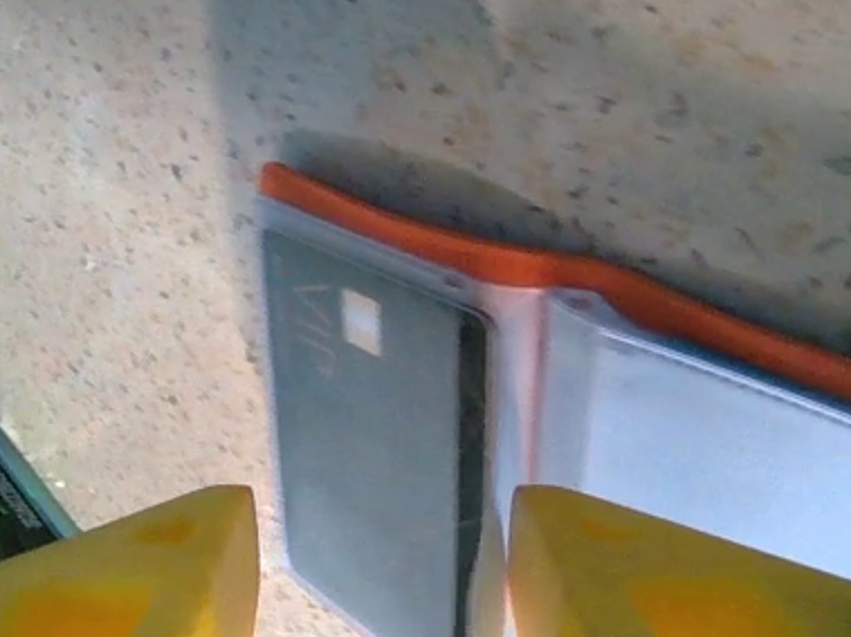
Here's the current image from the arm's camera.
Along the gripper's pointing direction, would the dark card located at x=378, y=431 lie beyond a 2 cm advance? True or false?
True
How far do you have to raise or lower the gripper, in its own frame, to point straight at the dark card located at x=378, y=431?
Down by 3.7 cm
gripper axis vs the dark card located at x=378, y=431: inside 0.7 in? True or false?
False
